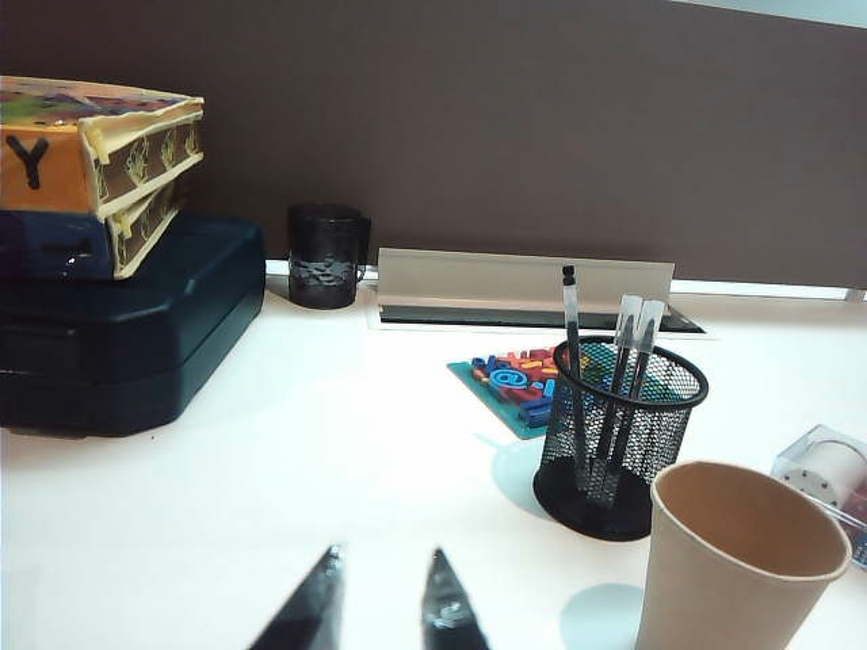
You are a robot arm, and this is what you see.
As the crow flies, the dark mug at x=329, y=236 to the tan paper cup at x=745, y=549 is 48 cm.
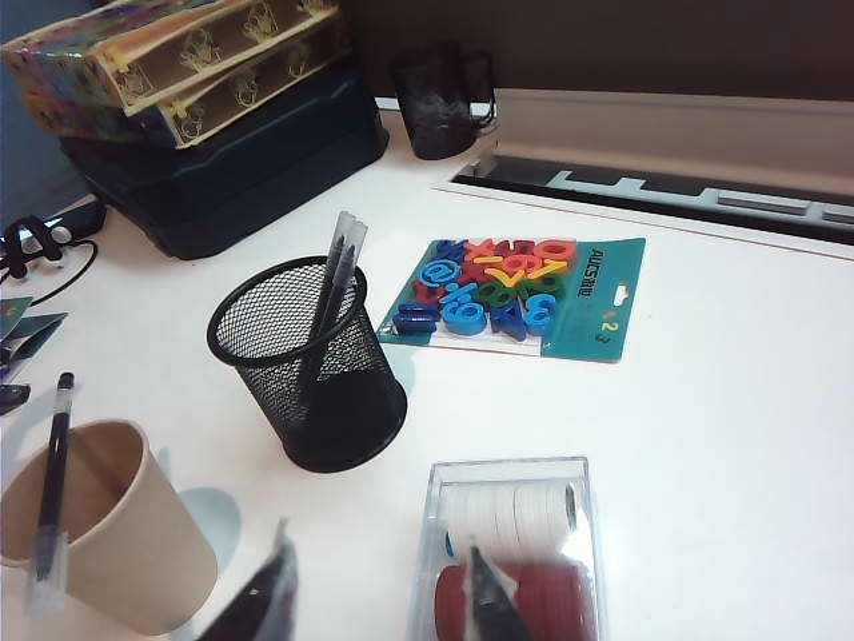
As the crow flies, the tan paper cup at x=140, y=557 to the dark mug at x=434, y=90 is 50 cm.
